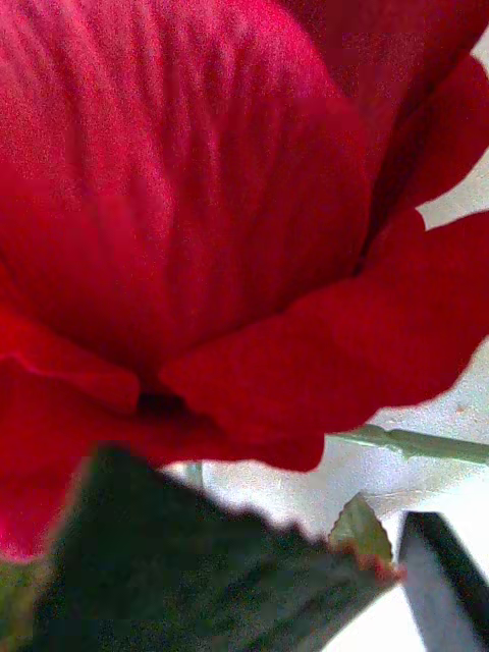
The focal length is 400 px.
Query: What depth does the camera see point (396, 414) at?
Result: Looks like 9.5 cm.
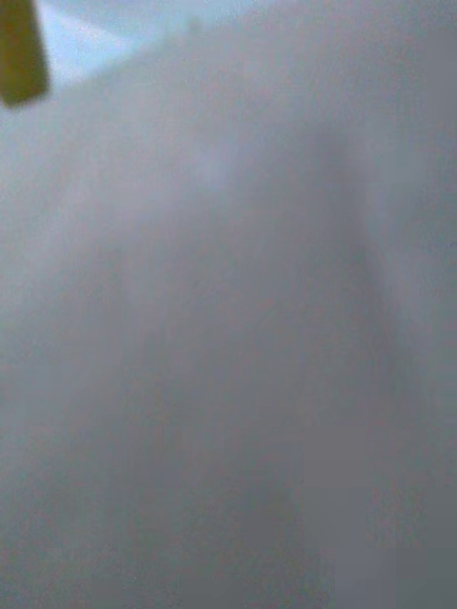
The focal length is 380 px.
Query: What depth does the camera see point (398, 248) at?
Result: Looks like 9.8 cm.
